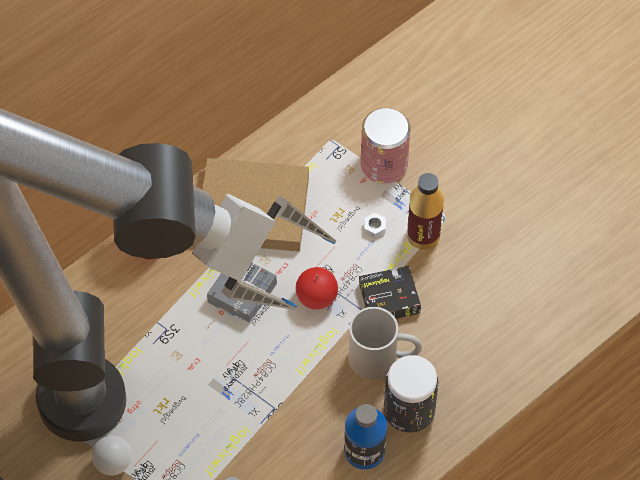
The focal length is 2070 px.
Prompt: The can at (385, 145) — depth?
Response: 3.12 m

Prompt: Which is farther out, pixel (62, 248) or the mug at (376, 343)?
Response: pixel (62, 248)

Prompt: What's the straight distance from the mug at (376, 343) over to the can at (385, 145)?
Response: 0.30 m

Prompt: I'm trying to figure out how much farther back pixel (194, 91) is than the jar at (410, 394). Any idea?
Response: 0.84 m

Prompt: distance camera the bottle at (425, 213)
Response: 3.07 m

Prompt: Tell me the distance between the camera and pixel (38, 235).
Response: 2.59 m

Prompt: What's the depth to pixel (306, 303)?
Response: 3.08 m

